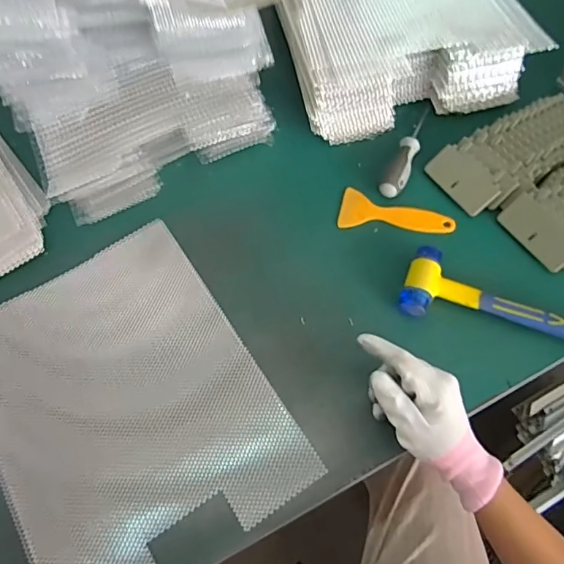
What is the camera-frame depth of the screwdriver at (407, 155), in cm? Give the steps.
Edge pixels: (430, 104), (386, 197)
Actual span across the line of sight ≈ 12.6 cm
Apparent span = √((430 - 386)² + (197 - 104)²) = 103 px
Focal length ≈ 490 px
Depth = focal length × actual span / apparent span = 490 × 12.6 / 103 = 59.9 cm
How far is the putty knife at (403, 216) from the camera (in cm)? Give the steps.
Edge pixels: (338, 215), (455, 222)
Actual span across the line of sight ≈ 13.6 cm
Apparent span = √((455 - 338)² + (222 - 215)²) = 117 px
Depth = focal length × actual span / apparent span = 490 × 13.6 / 117 = 57.0 cm
